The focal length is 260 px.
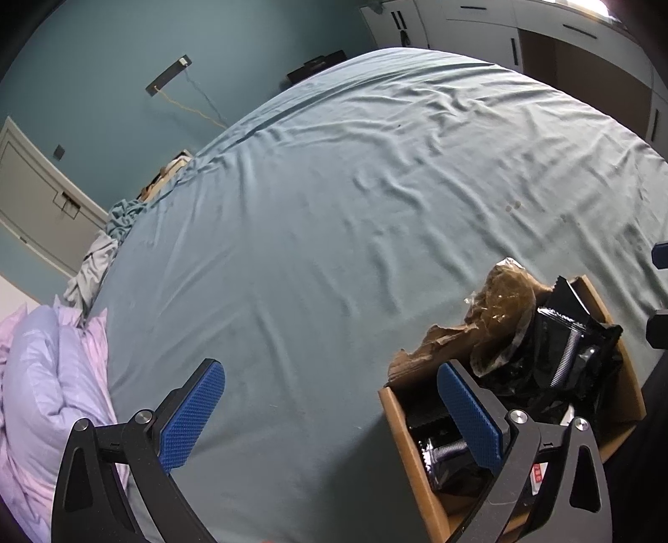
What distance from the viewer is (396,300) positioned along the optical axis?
0.831 ft

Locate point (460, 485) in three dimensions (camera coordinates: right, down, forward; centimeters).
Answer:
(8.9, 14.7, 11.8)

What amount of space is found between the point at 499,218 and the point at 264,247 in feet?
1.029

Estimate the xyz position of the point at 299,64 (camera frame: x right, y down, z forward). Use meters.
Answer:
(-0.233, -1.446, 1.381)

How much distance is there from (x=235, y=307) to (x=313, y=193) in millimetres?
205

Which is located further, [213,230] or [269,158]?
[269,158]

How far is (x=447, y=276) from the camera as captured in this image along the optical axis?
9.69 inches

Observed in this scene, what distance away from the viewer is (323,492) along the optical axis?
6.96 inches

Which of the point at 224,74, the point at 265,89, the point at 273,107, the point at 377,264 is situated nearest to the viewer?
the point at 377,264

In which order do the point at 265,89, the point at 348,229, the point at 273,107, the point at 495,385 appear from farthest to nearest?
1. the point at 265,89
2. the point at 273,107
3. the point at 348,229
4. the point at 495,385

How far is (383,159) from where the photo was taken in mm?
371

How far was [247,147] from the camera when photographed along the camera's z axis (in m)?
0.620

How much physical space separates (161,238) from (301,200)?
0.455 metres

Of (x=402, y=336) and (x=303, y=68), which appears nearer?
(x=402, y=336)

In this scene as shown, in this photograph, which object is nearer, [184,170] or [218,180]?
[218,180]

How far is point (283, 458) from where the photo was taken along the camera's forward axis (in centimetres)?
20.8

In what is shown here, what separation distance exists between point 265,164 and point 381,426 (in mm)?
516

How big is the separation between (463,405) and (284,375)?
0.211m

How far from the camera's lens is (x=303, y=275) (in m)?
0.314

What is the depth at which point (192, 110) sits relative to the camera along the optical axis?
131.1 centimetres

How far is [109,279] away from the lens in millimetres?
683

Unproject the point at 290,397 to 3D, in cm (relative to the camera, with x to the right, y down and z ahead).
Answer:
(-4.5, 12.8, 24.0)

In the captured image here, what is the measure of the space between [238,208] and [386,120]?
327mm
